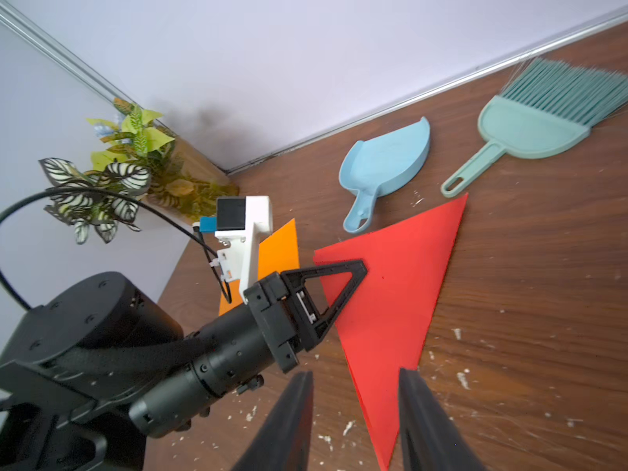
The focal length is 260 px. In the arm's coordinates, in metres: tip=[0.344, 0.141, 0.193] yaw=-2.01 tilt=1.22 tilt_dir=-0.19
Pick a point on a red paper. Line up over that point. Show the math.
Red paper: pixel (383, 322)
Where the gripper would land: (469, 430)
Gap right in the image ~ -0.051 m
Gap up in the image ~ 0.083 m
Image right, in the arm's axes = (cos(yaw), sin(yaw)) = (cos(-2.01), sin(-2.01)) = (-0.425, -0.905)
Image up, in the arm's axes = (-sin(yaw), cos(yaw)) = (0.905, -0.425)
Move = gap right * image right + gap up * image up = -0.051 * (-0.425, -0.905) + 0.083 * (0.905, -0.425) = (0.097, 0.011) m
Goal = tip + move = (0.344, 0.141) + (0.097, 0.011) = (0.441, 0.152) m
Distance to move = sqrt(0.097**2 + 0.011**2) = 0.098 m
Lined up to begin with (within 0.02 m)? 0.098 >= 0.02, so no
